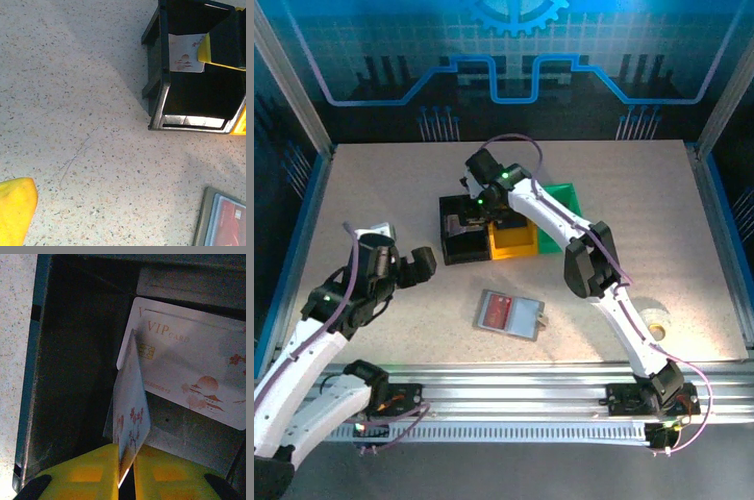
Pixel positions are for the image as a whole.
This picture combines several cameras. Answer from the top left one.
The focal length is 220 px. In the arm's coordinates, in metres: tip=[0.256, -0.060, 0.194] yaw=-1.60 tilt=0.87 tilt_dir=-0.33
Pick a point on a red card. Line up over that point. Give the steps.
Red card: at (235, 223)
Spot straight below the gripper: (93, 189)
Gap right in the picture ≈ 0.187 m
Gap up in the picture ≈ -0.043 m
Picture right, in the arm's axes = (cos(yaw), sin(yaw)) = (cos(-1.60), sin(-1.60)) = (-0.029, -1.000)
Picture up, in the arm's axes = (-sin(yaw), cos(yaw)) = (1.000, -0.029)
Move = gap right × picture right + gap up × picture up = 0.187 × (-0.029, -1.000) + (-0.043) × (1.000, -0.029) = (-0.048, -0.186) m
Goal = tip + move = (0.256, -0.060) + (-0.048, -0.186) = (0.208, -0.246) m
Length of the move = √((-0.048)² + (-0.186)²) = 0.192 m
Lined up already (within 0.02 m)? 0.192 ≥ 0.02, so no
